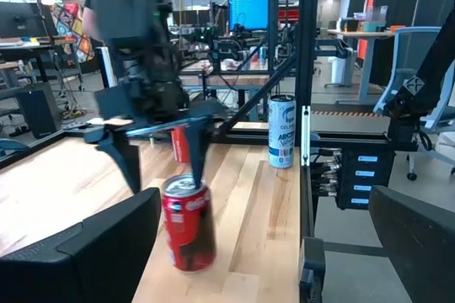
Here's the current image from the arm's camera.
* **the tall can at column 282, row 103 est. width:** 2.1 inches.
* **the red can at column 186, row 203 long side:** 5.0 inches.
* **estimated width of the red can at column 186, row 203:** 2.3 inches.
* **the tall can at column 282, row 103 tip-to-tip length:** 6.4 inches.
